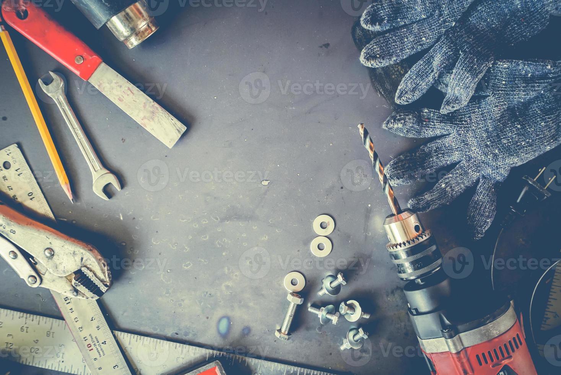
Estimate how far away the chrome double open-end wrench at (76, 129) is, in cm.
62.4
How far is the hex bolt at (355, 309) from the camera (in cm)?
61.9
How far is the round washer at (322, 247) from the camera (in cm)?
63.3
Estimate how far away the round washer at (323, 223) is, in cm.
63.2
